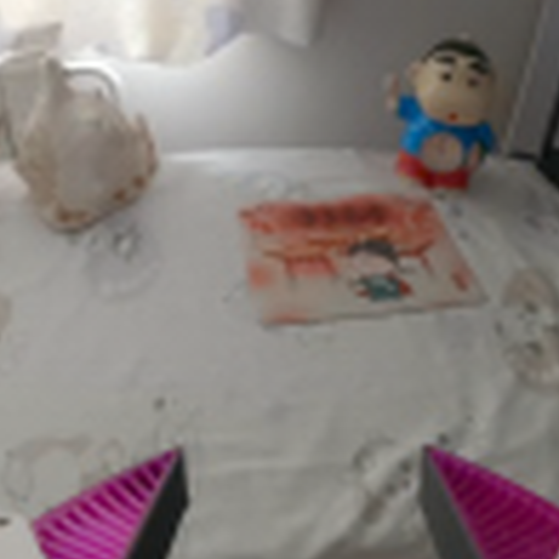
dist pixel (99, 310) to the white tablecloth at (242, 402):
6.9 in
